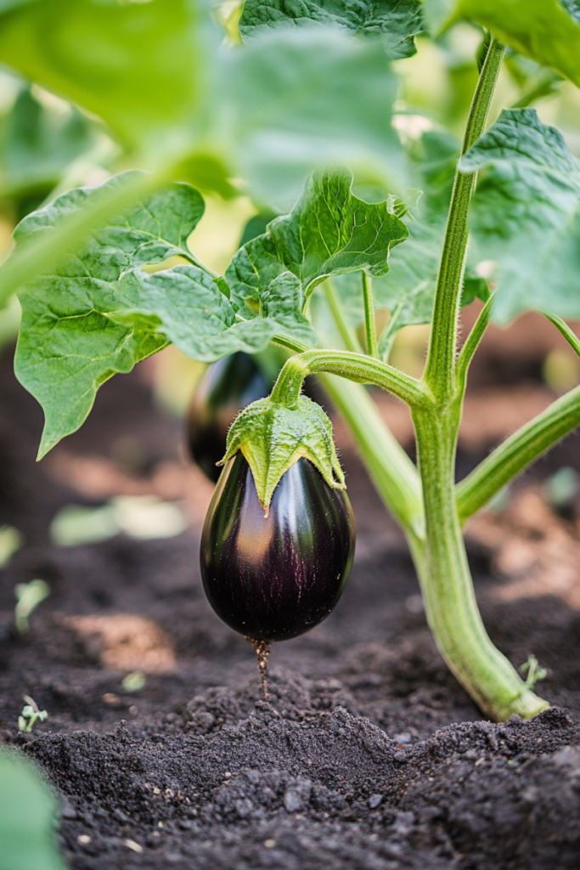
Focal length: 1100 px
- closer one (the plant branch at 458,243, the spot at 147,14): The spot at 147,14.
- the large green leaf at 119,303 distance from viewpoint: 0.66 m.
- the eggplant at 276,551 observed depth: 0.63 m.
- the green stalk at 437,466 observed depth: 0.71 m.
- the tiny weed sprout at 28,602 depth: 0.97 m.
